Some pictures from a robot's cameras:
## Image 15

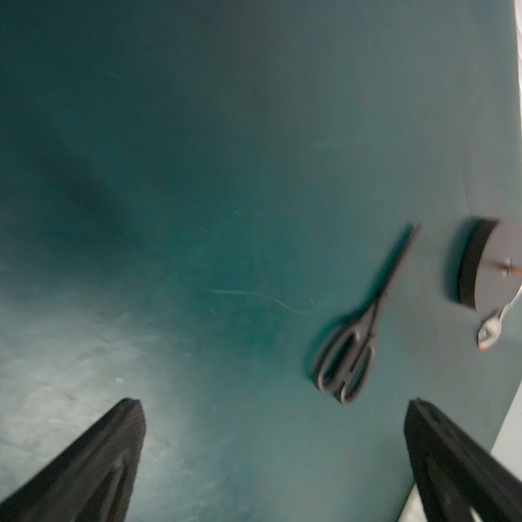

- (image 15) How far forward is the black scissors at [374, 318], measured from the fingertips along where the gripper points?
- Approximately 14.9 cm.
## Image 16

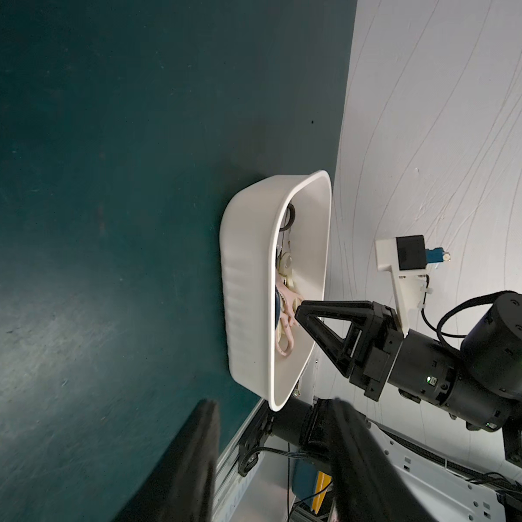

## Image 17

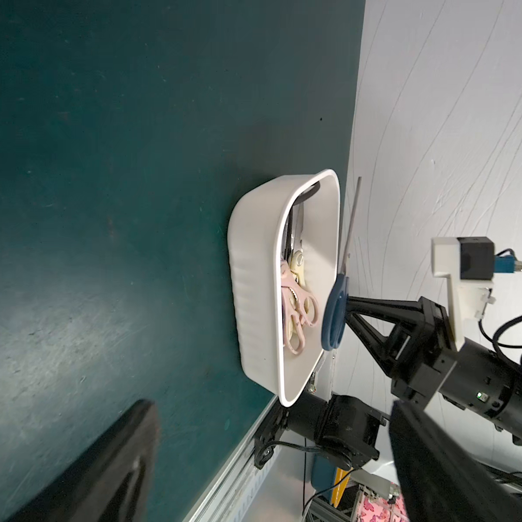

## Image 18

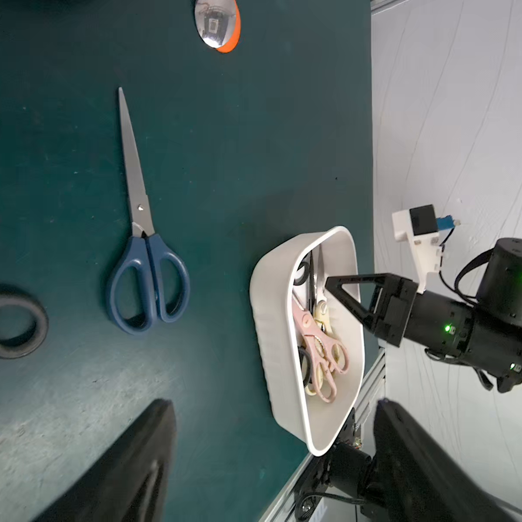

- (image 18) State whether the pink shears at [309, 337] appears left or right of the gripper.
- Right.
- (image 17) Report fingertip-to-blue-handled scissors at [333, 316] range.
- Approximately 20.0 cm.
